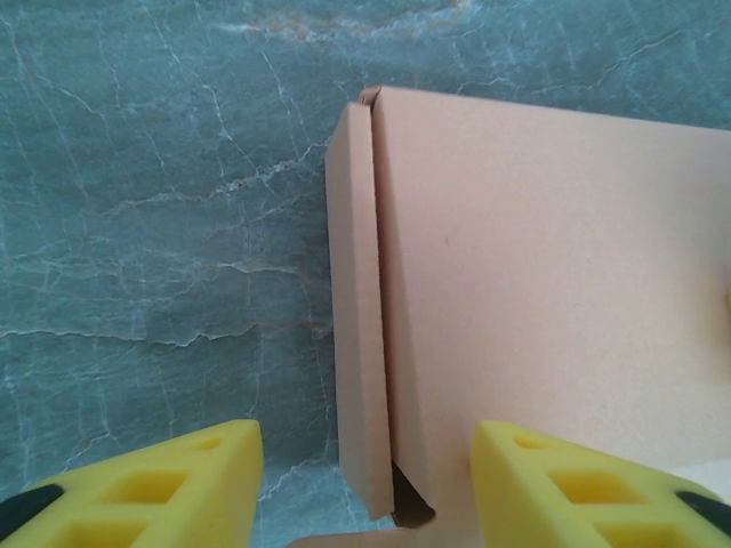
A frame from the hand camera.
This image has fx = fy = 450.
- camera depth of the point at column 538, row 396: 10.9 cm
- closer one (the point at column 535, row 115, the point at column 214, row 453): the point at column 214, row 453
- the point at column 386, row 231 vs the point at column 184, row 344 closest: the point at column 386, row 231
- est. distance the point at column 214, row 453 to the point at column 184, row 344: 6.4 cm
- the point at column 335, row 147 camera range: 13.0 cm
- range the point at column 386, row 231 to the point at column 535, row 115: 5.9 cm
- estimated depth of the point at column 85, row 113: 13.0 cm
